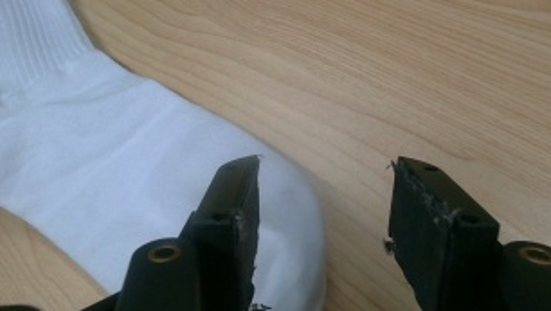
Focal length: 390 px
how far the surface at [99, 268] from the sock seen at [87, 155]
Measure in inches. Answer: 2.1 inches.
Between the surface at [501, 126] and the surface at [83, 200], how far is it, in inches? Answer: 7.1 inches.
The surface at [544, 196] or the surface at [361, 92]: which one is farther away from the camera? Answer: The surface at [361, 92].
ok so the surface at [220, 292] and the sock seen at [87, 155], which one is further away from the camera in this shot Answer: The sock seen at [87, 155].
